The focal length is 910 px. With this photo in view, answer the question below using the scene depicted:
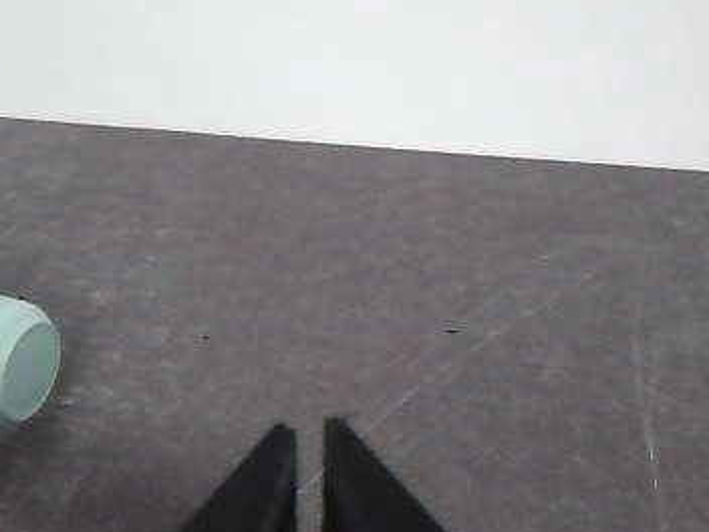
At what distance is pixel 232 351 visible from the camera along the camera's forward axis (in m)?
0.442

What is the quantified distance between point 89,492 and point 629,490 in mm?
213

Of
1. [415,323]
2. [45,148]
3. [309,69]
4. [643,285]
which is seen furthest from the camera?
[309,69]

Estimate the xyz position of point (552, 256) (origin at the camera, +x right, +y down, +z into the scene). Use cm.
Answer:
(12.4, -0.6, 57.9)

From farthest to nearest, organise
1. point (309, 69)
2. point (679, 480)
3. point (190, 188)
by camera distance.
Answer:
point (309, 69)
point (190, 188)
point (679, 480)

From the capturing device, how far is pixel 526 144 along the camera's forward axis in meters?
0.750

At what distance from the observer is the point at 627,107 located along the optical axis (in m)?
0.736

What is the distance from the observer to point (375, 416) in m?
0.405

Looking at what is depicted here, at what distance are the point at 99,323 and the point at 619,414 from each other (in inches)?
9.99

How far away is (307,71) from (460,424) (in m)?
0.395

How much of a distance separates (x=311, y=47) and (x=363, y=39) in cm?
4.2

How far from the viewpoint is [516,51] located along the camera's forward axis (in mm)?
714

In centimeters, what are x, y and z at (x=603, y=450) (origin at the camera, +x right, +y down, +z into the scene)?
(10.6, 7.9, 40.0)

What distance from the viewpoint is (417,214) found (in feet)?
2.042

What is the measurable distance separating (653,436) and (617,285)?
0.154m

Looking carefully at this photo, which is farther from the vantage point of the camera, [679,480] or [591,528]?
[679,480]

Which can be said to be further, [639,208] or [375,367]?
[639,208]

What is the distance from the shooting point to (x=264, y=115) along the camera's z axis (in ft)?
2.417

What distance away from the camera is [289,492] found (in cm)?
10.3

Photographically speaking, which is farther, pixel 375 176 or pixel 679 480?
pixel 375 176

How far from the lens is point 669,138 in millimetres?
747

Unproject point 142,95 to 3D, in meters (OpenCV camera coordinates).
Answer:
(-0.173, -0.139, 0.728)

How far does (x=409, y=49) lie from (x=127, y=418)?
16.80 inches
